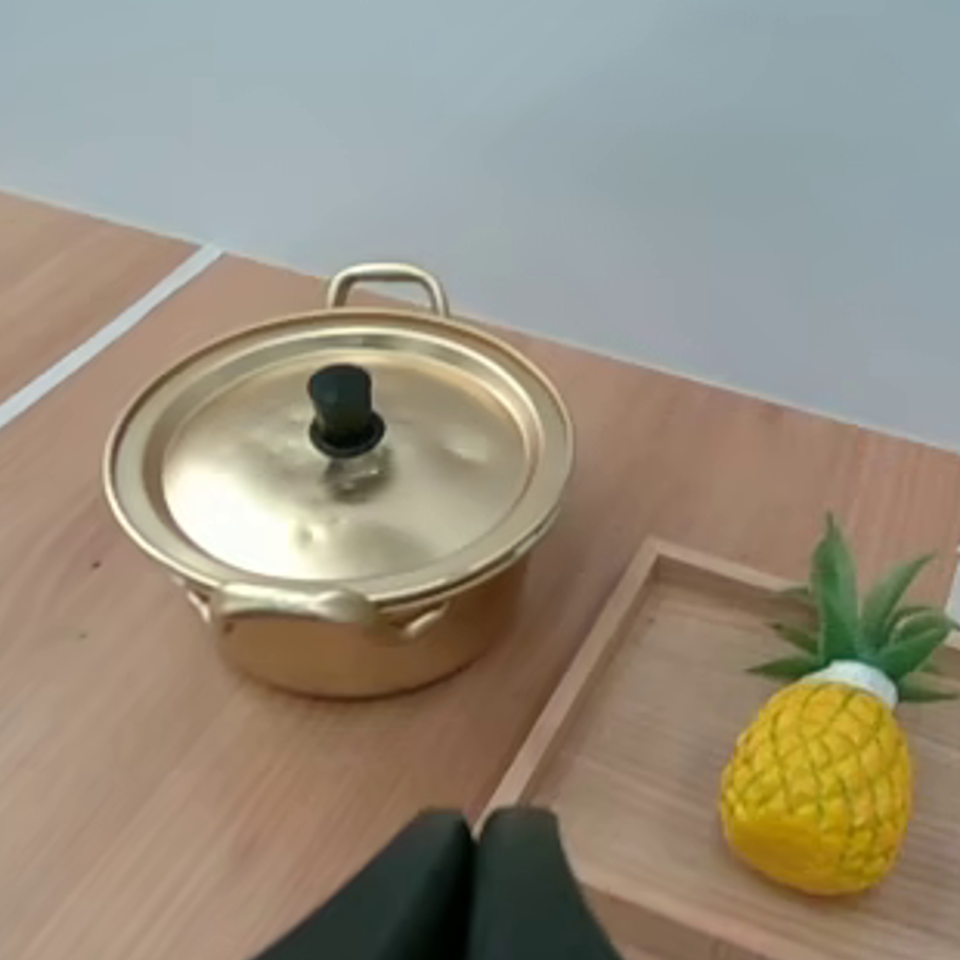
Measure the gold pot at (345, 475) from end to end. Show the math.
Physical span ≈ 16.4 cm
Edges: (241, 333), (485, 646)
Span in the image = √((485 − 241)² + (646 − 333)²) = 397 px
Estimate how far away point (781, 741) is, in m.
0.37
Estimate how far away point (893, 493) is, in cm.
56.4
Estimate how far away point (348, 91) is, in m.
0.59
